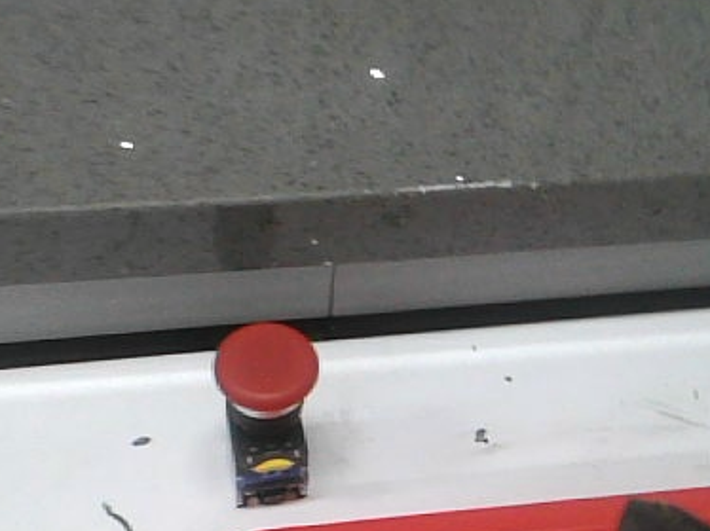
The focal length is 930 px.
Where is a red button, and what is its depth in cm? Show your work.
Location: (268, 365)
Endpoints: (217, 355), (316, 380)
Apparent size = sqrt((316 - 217)^2 + (380 - 355)^2) = 102 px
Real size ≈ 3.8 cm
Distance = focal length * real size / apparent size = 930 * 3.8 / 102 = 34.6 cm
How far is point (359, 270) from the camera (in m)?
0.414
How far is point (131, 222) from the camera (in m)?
0.368
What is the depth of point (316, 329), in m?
0.449
